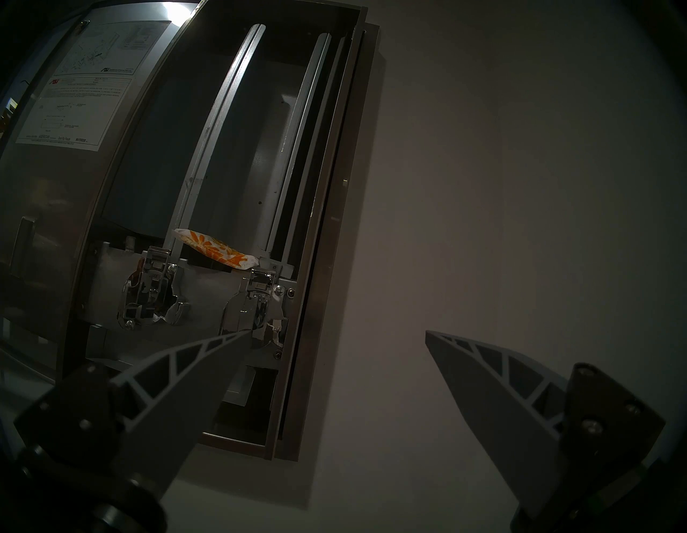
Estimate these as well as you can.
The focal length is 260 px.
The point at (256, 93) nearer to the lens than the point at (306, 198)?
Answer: No
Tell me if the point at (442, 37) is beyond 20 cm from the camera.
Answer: Yes
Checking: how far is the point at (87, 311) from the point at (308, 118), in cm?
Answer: 38.1
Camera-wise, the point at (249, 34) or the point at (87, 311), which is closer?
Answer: point at (87, 311)
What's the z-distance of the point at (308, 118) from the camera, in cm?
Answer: 34.9
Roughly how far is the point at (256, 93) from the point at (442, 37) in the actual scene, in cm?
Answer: 39.1
